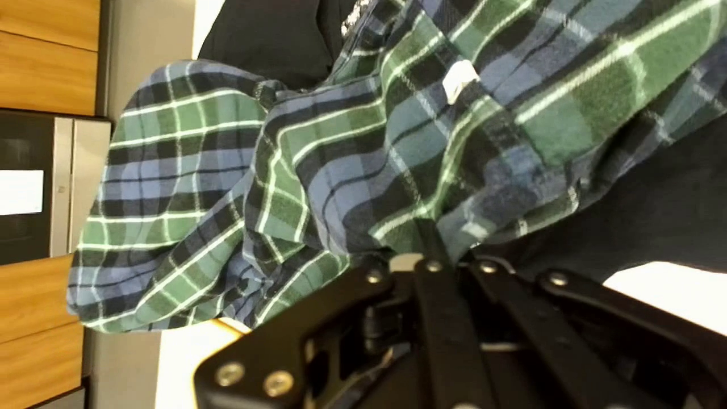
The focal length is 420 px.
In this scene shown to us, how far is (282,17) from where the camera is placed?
0.426 m

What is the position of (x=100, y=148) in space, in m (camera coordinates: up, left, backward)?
(0.321, 1.512, -2.386)

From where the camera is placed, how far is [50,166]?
219.1cm

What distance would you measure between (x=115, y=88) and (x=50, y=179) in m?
0.622

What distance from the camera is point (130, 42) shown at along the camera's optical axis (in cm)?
231.4

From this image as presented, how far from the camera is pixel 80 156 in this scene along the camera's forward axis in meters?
2.308

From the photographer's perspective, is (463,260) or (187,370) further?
(187,370)

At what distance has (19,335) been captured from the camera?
231.4cm

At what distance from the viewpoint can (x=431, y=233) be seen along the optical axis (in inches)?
5.99

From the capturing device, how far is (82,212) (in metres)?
2.385

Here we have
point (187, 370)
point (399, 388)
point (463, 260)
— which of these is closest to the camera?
point (399, 388)

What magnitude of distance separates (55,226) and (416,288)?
2.761 meters

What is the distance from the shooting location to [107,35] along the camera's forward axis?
2.360 m

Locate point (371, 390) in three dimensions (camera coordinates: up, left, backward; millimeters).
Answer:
(-37, -1, -84)

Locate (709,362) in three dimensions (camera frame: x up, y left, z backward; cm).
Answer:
(-3.4, -7.5, -9.0)

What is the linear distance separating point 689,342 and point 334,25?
382 millimetres

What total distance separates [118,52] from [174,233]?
2.480m

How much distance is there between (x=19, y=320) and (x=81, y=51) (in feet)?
4.944

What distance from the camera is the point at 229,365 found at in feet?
0.279

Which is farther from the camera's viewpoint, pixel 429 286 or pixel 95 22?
pixel 95 22

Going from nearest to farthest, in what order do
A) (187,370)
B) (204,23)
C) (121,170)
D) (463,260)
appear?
(463,260) < (121,170) < (204,23) < (187,370)

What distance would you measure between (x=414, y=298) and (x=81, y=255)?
43.4 centimetres
